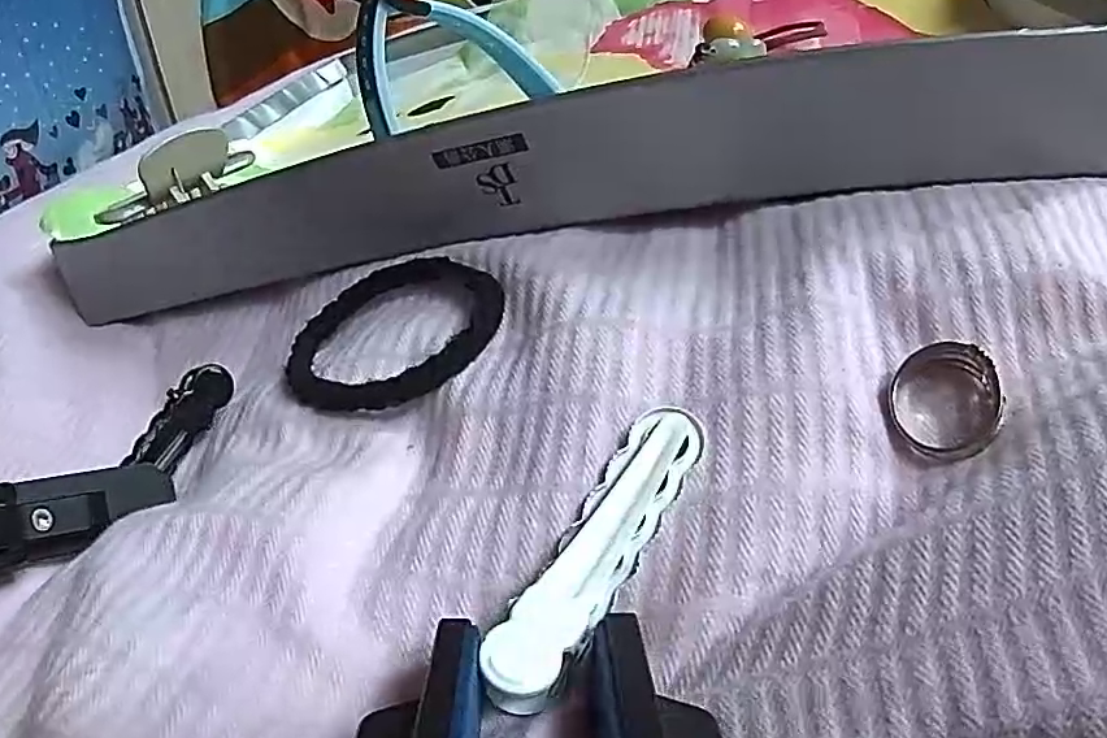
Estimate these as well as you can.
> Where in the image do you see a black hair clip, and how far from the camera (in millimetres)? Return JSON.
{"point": [187, 411], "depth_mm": 195}
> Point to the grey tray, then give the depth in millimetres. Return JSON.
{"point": [778, 151], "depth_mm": 160}
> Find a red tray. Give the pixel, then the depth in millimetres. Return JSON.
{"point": null, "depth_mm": null}
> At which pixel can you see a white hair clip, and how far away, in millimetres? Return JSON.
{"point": [606, 556], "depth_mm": 117}
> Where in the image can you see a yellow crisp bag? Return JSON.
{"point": null}
